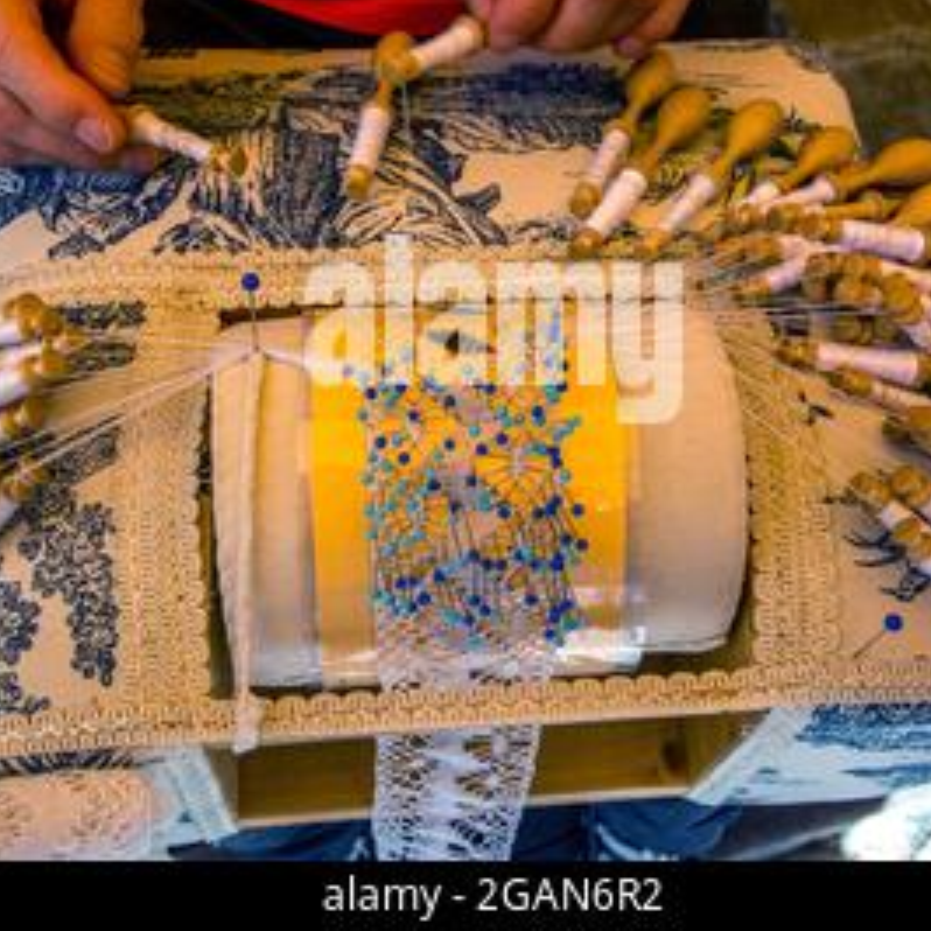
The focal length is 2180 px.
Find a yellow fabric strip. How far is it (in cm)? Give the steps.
Position in the image: (351, 512)
Edges: (316, 540), (628, 477)
Apparent size = √((628 - 316)² + (540 - 477)²) = 318 px
Actual size ≈ 9.4 cm
Distance = focal length · actual size / apparent size = 2180 · 9.4 / 318 = 64.4 cm
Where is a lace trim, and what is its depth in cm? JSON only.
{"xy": [302, 719], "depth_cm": 66.3}
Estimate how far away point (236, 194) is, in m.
0.692
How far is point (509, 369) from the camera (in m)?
0.655
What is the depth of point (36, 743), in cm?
64.8
